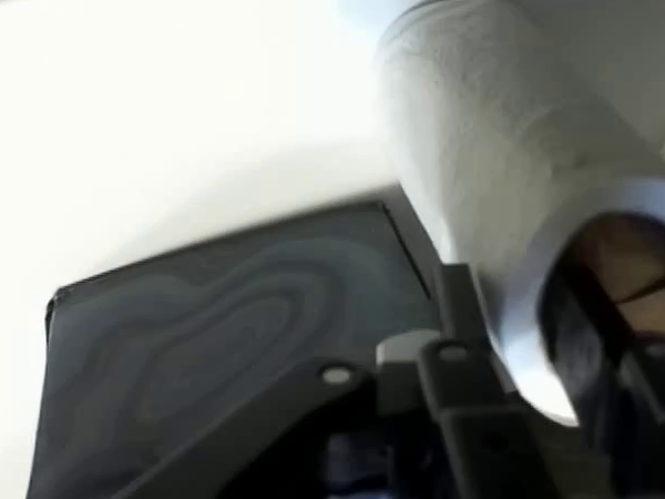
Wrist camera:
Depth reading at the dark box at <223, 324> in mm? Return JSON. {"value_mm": 237}
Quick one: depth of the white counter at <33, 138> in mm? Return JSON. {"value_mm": 234}
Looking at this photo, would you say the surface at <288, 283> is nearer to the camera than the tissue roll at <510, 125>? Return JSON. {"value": false}
